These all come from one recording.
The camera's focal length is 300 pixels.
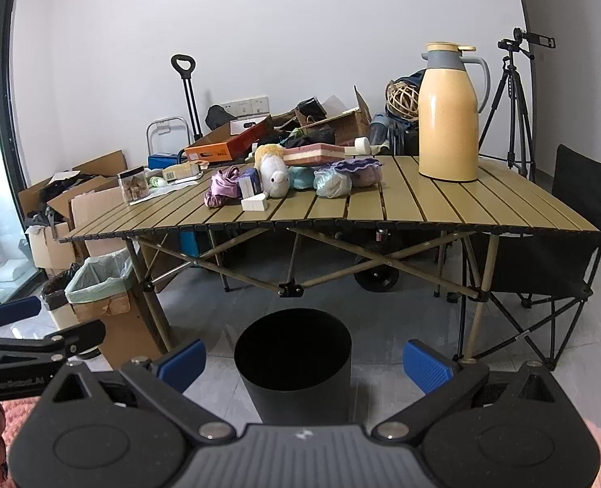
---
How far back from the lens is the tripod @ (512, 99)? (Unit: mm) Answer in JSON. {"value_mm": 957}
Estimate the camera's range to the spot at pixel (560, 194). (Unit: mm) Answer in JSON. {"value_mm": 649}
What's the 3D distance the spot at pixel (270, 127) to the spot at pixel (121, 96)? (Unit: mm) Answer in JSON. {"value_mm": 1116}
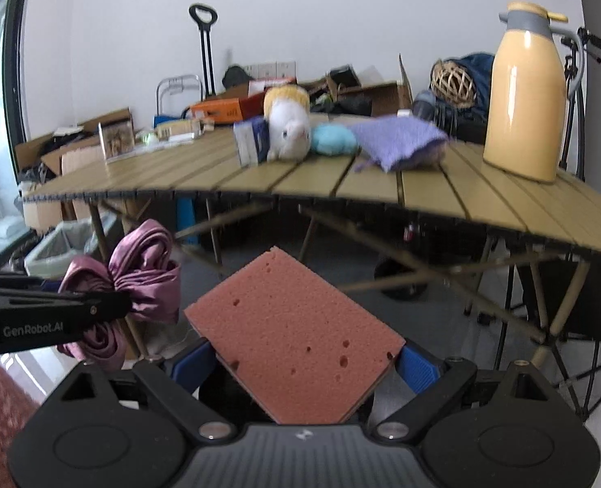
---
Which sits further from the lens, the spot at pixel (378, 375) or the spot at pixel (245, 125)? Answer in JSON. {"value": "spot at pixel (245, 125)"}
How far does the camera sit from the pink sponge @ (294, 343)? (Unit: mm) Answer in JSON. {"value_mm": 128}
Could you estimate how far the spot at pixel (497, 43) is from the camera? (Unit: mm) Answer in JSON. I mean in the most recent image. {"value_mm": 884}
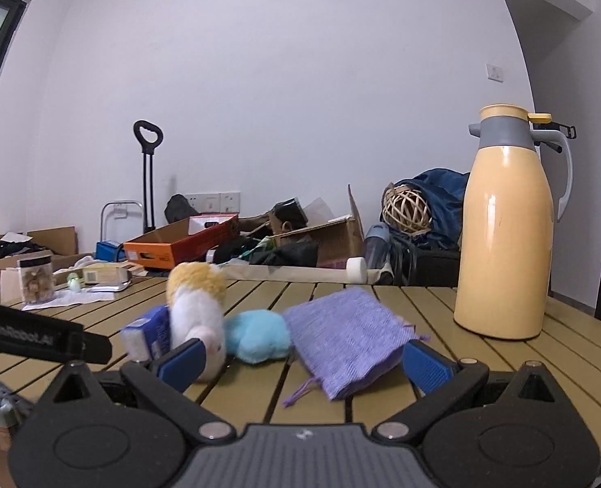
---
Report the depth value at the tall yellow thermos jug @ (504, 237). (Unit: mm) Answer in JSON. {"value_mm": 314}
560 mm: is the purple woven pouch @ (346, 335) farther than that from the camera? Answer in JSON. {"value": false}
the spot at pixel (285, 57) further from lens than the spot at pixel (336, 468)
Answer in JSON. {"value": true}
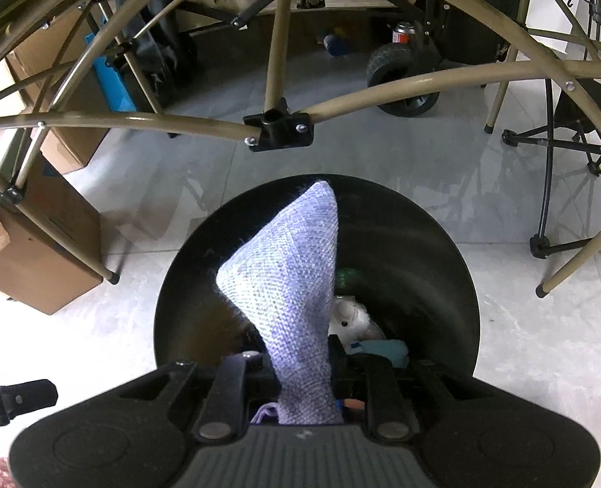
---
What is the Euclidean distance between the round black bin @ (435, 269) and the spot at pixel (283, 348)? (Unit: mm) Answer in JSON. {"value_mm": 156}
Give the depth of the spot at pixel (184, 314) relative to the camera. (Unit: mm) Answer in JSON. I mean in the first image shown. {"value_mm": 1114}
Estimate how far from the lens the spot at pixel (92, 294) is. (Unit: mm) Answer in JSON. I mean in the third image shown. {"value_mm": 526}
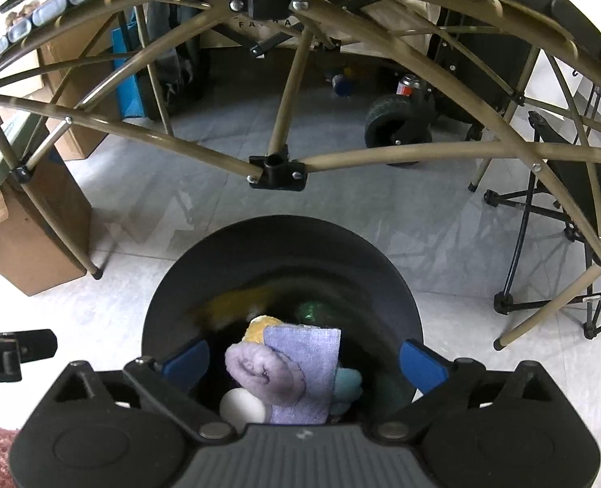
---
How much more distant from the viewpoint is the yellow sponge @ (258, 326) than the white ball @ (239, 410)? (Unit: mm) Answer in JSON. {"value_mm": 85}
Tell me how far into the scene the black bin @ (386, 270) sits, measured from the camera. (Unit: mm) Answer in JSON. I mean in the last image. {"value_mm": 251}
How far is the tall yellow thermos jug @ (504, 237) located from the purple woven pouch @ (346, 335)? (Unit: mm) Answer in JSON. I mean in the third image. {"value_mm": 237}
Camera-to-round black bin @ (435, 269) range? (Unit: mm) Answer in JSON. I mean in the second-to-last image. {"value_mm": 214}
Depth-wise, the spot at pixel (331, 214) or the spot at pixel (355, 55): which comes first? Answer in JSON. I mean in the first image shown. {"value": "spot at pixel (331, 214)"}
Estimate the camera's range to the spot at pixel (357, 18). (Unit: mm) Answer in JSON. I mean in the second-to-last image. {"value_mm": 855}
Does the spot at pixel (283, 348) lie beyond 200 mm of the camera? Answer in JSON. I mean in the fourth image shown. {"value": false}
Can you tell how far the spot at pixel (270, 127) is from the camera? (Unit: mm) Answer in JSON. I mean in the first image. {"value_mm": 1265}
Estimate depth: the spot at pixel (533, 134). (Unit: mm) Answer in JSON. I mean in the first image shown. {"value_mm": 1288}
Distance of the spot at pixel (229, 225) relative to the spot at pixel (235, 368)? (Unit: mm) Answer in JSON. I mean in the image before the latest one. {"value_mm": 165}
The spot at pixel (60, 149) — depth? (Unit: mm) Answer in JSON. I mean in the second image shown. {"value_mm": 1184}
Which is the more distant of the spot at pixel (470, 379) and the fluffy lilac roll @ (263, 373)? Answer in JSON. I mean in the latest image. {"value": "fluffy lilac roll @ (263, 373)"}
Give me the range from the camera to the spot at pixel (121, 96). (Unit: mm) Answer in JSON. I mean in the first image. {"value_mm": 1504}
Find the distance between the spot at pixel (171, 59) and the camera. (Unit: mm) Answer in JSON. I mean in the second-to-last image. {"value_mm": 597}
